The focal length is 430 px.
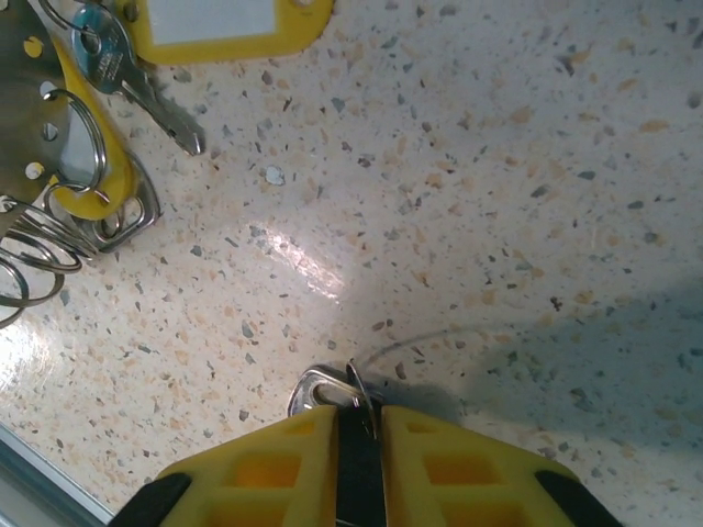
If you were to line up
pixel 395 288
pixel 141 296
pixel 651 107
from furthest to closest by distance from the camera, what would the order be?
pixel 141 296
pixel 395 288
pixel 651 107

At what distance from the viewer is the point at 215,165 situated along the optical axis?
3.82 inches

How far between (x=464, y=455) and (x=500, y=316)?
1.16 inches

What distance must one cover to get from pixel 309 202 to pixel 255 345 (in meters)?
0.039

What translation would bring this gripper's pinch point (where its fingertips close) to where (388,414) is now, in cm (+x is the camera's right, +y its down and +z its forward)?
(0.6, -0.6, -0.9)

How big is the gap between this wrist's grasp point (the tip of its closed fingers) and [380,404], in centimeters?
0.9

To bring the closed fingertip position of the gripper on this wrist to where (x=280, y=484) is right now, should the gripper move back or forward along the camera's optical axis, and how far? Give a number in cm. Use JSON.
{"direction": "back", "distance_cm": 2.0}

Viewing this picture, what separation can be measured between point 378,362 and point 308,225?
0.035 m

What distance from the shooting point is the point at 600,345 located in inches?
3.29

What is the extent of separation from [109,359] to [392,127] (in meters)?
0.102

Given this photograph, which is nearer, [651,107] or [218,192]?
[651,107]

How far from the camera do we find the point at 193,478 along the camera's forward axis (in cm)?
6.3

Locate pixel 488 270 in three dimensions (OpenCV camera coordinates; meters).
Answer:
(0.027, 0.001, 0.086)

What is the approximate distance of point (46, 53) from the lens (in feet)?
0.324

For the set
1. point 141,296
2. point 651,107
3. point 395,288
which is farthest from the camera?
point 141,296

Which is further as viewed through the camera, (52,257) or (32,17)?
(52,257)

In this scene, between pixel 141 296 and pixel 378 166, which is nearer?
pixel 378 166

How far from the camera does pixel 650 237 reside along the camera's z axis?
0.076 m

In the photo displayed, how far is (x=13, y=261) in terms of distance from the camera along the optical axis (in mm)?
124

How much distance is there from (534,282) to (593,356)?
0.019m

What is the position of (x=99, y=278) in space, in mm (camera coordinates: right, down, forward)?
(-69, 3, 116)

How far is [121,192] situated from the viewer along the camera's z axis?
0.339 ft

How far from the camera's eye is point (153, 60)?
9.4cm

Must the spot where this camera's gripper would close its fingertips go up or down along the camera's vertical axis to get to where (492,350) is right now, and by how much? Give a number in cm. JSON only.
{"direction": "up", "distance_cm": 1.7}

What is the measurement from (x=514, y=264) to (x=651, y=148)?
1.18 inches

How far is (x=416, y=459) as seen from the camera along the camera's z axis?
0.067 m

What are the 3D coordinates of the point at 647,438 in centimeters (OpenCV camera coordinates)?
(5.9, 3.4, 8.6)
